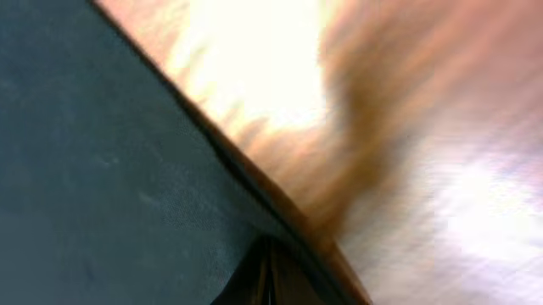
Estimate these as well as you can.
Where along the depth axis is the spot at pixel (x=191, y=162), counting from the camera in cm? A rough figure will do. 9 cm
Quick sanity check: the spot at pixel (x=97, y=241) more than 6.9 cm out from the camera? yes
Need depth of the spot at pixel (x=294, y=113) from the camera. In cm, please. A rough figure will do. 8 cm
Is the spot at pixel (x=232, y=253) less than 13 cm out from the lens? yes
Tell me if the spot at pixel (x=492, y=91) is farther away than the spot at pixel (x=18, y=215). no
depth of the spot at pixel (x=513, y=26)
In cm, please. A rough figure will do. 6 cm
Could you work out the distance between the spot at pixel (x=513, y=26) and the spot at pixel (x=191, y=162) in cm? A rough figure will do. 9 cm
